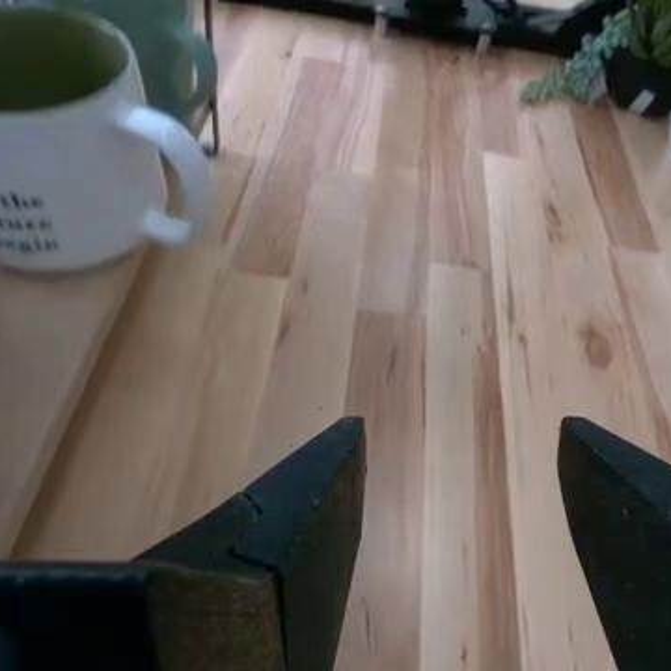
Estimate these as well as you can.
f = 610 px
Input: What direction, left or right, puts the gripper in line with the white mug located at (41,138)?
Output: Left for the white mug located at (41,138).
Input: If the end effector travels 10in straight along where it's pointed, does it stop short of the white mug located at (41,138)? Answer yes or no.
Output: No.
